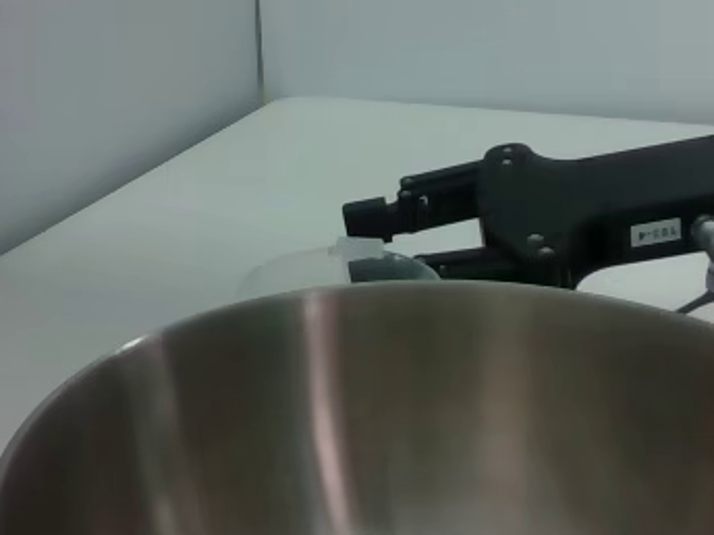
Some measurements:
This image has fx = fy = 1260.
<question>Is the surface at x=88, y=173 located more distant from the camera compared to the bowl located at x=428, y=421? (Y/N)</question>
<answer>Y</answer>
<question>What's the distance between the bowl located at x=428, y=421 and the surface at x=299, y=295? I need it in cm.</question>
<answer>Roughly 5.9 cm</answer>
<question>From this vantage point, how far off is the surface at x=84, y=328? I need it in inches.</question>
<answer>Roughly 23.3 in</answer>
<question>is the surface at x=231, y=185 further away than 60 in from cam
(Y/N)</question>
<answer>N</answer>
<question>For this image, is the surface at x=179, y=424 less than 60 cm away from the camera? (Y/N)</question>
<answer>Y</answer>
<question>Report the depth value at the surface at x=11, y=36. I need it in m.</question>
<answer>Roughly 0.679 m</answer>
